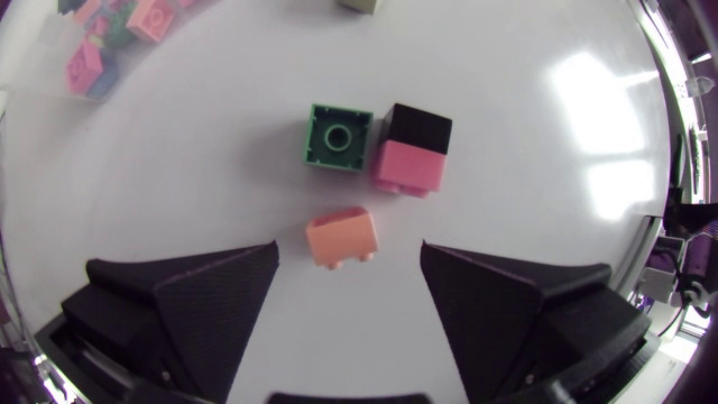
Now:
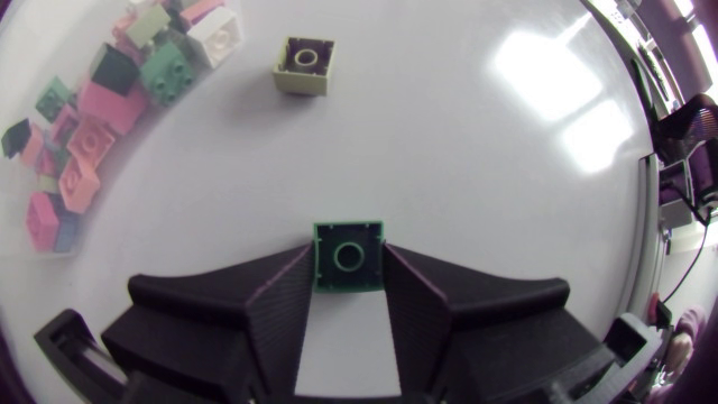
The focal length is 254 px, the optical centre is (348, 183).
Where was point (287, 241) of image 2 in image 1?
[299, 122]
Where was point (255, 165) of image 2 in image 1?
[293, 54]
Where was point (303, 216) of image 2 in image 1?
[320, 105]
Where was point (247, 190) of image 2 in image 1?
[279, 72]
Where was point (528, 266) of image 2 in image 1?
[508, 235]
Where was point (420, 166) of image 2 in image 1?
[436, 99]
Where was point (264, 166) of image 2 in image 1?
[300, 57]
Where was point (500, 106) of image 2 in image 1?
[530, 82]
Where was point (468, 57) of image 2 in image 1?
[514, 31]
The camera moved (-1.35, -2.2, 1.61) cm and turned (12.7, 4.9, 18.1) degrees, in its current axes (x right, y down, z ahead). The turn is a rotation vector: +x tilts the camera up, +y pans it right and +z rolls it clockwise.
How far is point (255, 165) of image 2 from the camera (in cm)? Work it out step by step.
In image 1: (293, 54)
Lens distortion: too large to triangulate
Depth by eye ≈ 13.7 cm
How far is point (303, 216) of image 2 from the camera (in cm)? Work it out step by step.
In image 1: (320, 105)
Lens distortion: small
Without the rotation = (320, 105) rotated by (-12.7, -4.9, -18.1) degrees = (286, 177)
Shift in y = 177 − 216 = -39 px
Pixels from centre = 177 − 183 = -6 px
Depth = (focal length × move down − pixels from centre × move ahead) / shift = (254 × (-2.2) − (-6) × 1.61) / (-39) = (-558.8 − (-9.66)) / (-39) = -549.14 / (-39) = 14.1 cm
